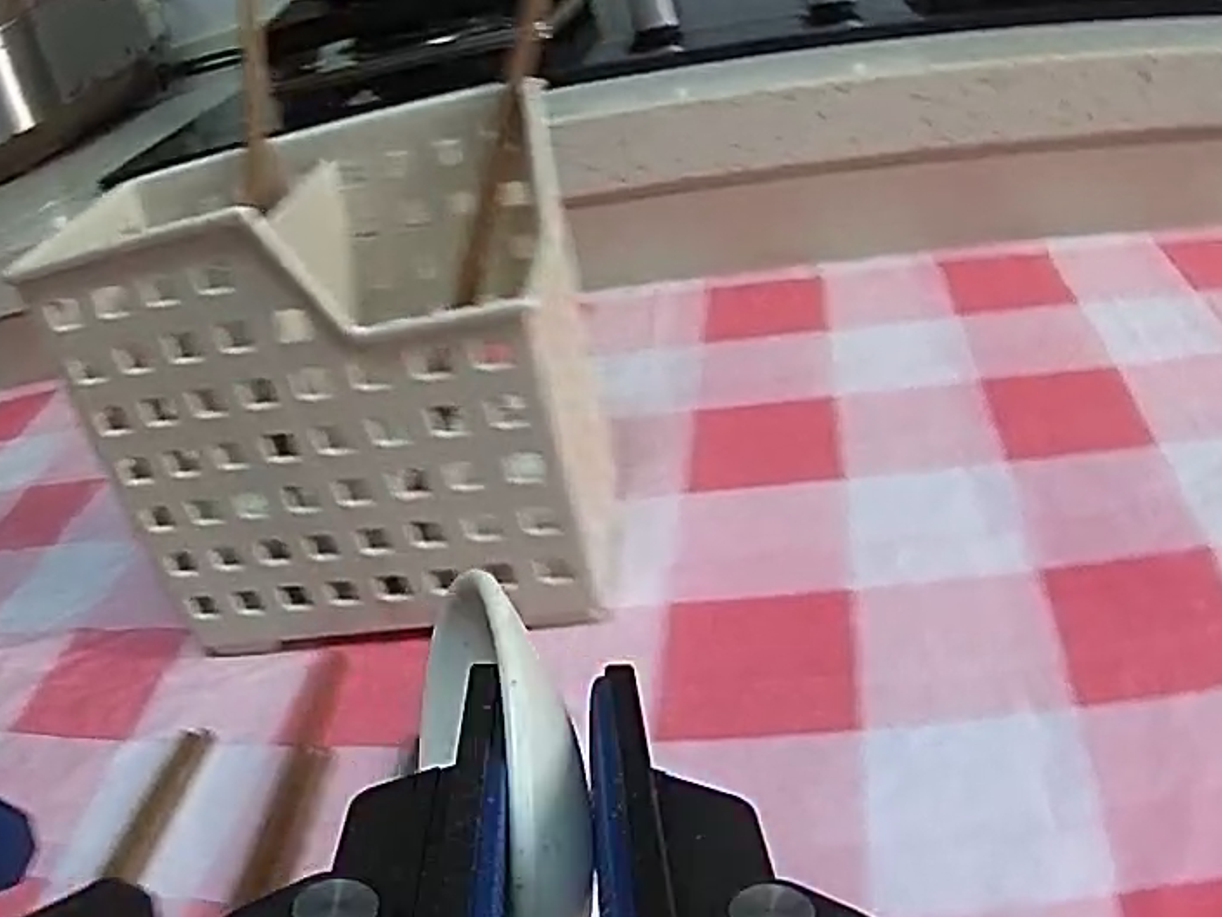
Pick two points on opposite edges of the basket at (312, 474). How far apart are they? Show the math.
True span ≈ 13.3 cm
Edges: (279, 209), (363, 634)
Apparent span = √((363 - 279)² + (634 - 209)²) = 433 px
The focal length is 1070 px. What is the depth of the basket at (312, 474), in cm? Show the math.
Distance from the camera = focal length · true span / apparent span = 1070 · 13.3 / 433 = 32.9 cm
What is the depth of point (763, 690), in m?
0.281
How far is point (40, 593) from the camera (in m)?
0.412
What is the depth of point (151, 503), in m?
0.316
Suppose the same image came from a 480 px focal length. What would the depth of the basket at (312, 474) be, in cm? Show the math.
Distance from the camera = focal length · true span / apparent span = 480 · 13.3 / 433 = 14.7 cm
